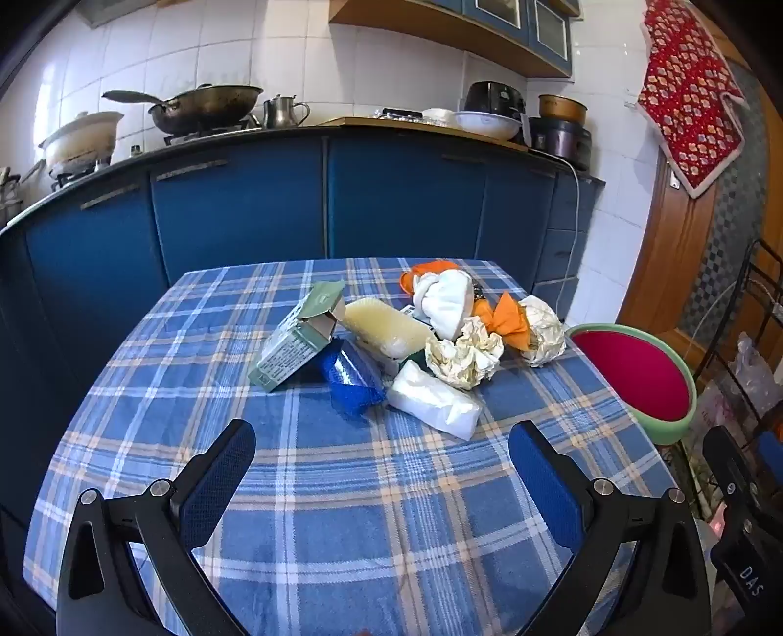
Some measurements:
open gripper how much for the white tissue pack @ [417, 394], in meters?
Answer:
Around 0.03 meters.
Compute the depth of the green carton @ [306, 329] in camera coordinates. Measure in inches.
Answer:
Around 8 inches.
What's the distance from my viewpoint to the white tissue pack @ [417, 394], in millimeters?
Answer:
Around 215 millimeters.
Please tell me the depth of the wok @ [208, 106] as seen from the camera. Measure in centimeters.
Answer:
Around 48 centimeters.
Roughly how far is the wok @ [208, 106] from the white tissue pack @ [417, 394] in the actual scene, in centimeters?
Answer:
Around 80 centimeters.
